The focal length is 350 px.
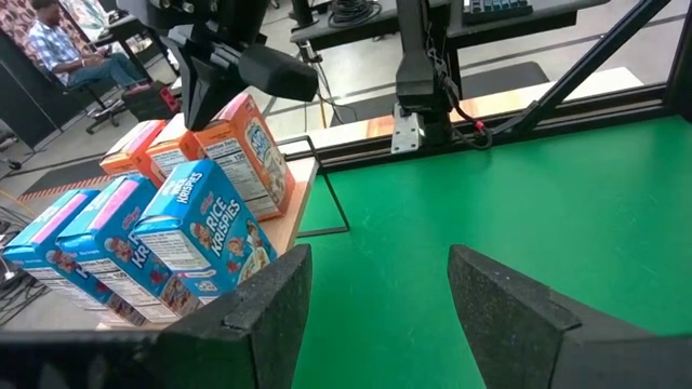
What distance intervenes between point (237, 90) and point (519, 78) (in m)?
2.546

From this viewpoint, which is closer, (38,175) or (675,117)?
(675,117)

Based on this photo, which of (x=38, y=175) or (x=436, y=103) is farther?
(x=38, y=175)

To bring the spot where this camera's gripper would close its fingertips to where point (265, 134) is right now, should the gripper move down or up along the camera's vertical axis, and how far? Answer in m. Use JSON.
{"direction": "up", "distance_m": 0.089}

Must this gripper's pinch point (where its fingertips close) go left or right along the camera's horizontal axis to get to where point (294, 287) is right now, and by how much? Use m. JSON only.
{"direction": "left", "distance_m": 0.023}

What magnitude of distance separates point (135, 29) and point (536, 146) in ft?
13.627

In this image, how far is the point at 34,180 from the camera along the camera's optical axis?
3.585 meters

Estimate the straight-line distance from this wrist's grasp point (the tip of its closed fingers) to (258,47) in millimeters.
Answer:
212

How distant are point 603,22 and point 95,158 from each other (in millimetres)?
4683

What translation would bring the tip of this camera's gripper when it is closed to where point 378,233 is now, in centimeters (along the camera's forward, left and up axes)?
(42.9, -3.6, -3.6)

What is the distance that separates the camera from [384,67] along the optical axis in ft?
10.217

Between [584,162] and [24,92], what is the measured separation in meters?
5.617

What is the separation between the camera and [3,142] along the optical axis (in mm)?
4028

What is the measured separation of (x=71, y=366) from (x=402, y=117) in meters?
0.732

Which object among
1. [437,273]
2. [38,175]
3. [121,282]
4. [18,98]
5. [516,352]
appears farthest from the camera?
[18,98]

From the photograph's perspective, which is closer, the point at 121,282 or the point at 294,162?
the point at 121,282

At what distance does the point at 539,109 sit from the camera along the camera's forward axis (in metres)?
0.558

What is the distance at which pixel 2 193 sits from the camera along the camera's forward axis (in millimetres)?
3412

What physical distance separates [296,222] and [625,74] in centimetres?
67.2

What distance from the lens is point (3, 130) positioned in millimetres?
3960

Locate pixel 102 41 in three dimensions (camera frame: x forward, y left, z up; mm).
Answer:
(3592, 2562, 1620)

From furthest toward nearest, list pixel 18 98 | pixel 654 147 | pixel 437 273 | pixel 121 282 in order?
pixel 18 98, pixel 654 147, pixel 437 273, pixel 121 282

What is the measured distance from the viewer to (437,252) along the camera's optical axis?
47.9 centimetres

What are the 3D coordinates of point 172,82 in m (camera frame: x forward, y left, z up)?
(3.794, 1.928, 1.256)

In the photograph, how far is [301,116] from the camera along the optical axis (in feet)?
9.407

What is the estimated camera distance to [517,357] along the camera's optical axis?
7.0 cm

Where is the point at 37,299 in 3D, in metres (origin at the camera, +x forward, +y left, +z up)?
(2.099, 1.889, -0.619)
